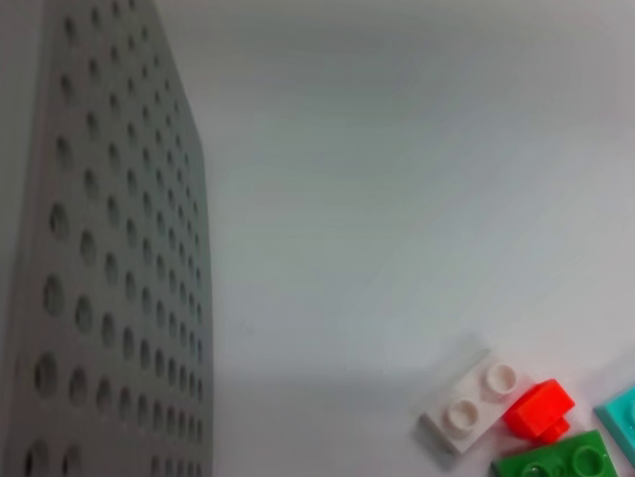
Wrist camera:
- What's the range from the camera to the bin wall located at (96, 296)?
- 9.4 centimeters
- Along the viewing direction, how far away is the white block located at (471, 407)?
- 18.9 centimeters
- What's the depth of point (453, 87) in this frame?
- 23.7 centimeters
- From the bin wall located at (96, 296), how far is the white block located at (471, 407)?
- 12.8 centimeters
